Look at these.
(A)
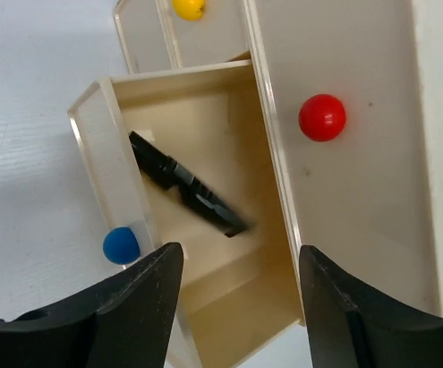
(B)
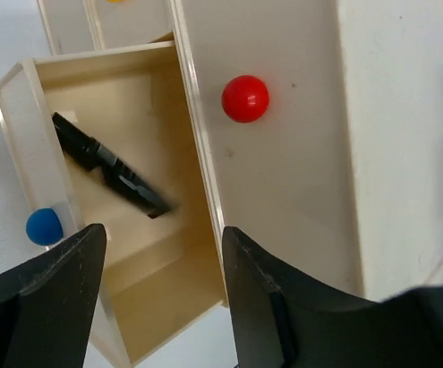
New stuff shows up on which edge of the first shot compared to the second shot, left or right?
Left.
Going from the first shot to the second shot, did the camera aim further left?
No.
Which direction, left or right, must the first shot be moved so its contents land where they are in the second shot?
Left.
